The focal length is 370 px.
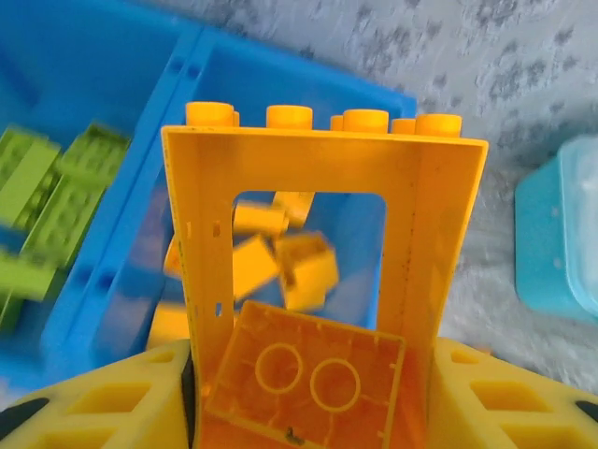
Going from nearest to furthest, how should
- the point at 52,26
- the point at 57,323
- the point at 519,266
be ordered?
1. the point at 57,323
2. the point at 52,26
3. the point at 519,266

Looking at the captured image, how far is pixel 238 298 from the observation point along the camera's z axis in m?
0.269

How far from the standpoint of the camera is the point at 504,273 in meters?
0.357

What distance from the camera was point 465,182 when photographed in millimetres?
69

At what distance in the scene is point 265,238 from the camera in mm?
298

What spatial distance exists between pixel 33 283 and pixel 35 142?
10.7 centimetres

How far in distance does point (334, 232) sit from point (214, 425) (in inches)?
9.80

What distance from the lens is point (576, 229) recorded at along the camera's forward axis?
29.1 cm

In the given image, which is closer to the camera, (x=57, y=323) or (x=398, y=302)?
(x=398, y=302)

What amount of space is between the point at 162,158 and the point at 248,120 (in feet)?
0.365

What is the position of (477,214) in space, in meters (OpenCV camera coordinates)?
(0.178, -0.011, 0.372)

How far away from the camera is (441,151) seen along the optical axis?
3.14 inches

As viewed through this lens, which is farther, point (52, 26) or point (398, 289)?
point (52, 26)

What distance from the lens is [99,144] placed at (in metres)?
0.278

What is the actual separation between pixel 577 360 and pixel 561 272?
0.112 metres

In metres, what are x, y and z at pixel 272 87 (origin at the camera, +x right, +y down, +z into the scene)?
(-0.022, -0.098, 0.260)

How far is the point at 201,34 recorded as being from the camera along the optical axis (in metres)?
0.236

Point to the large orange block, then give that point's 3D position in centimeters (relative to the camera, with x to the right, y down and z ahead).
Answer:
(322,243), at (1.5, 1.4, 28.0)
